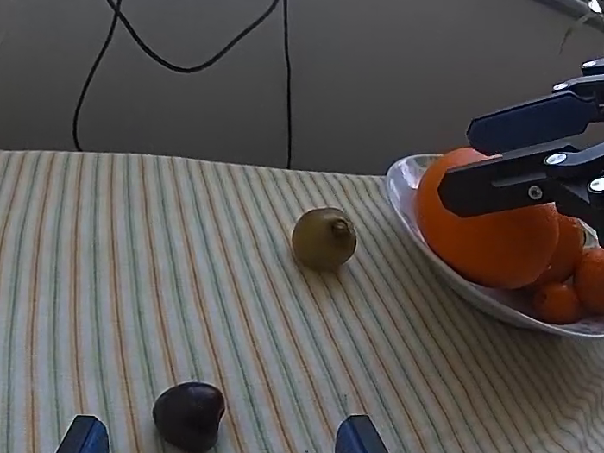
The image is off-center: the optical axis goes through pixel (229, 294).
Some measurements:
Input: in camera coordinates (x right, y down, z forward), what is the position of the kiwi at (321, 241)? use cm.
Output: (4.8, -2.5, 25.8)
